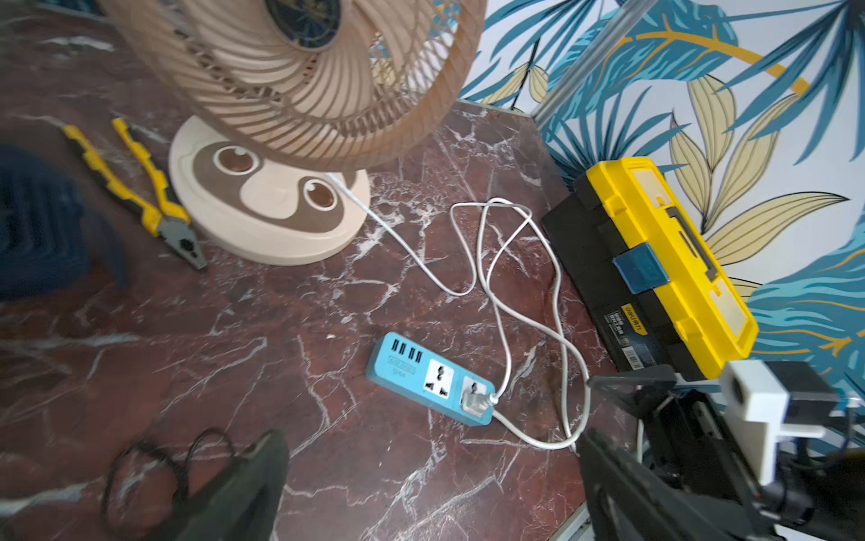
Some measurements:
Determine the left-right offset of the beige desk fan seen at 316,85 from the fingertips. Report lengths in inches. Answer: Left by 3.4 inches.
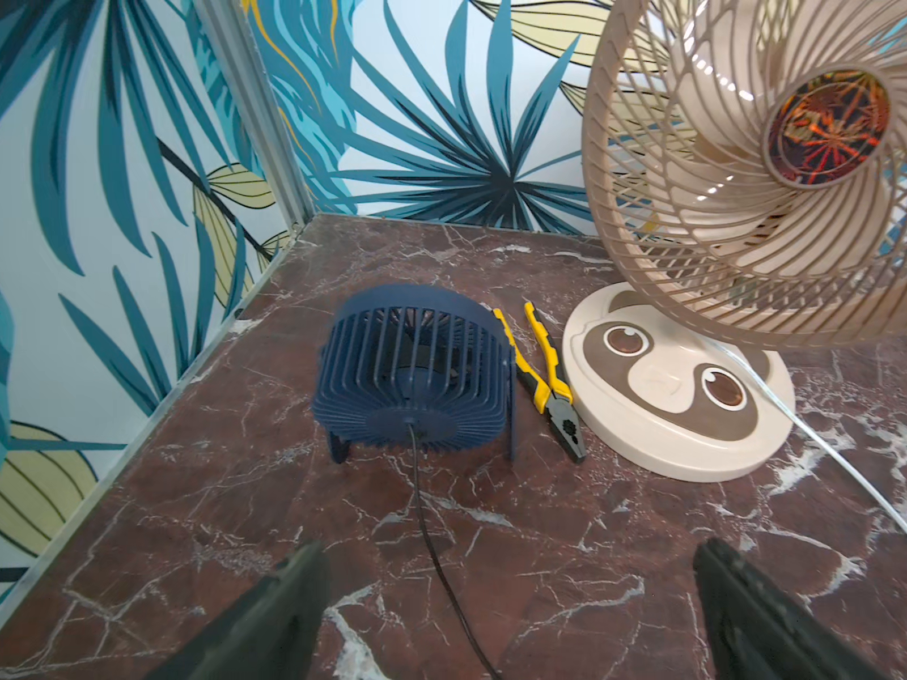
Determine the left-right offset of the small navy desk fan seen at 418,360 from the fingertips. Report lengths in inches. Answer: Left by 2.2 inches.
